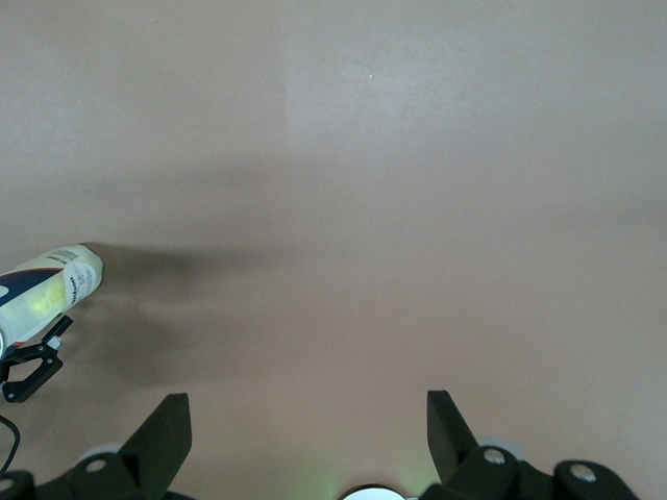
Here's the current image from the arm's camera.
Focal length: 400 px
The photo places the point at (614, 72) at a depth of 53.4 cm.
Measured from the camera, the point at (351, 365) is 64.0 cm away.
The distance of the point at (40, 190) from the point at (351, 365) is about 50.3 cm.
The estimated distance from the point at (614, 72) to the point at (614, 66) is 0.8 cm.
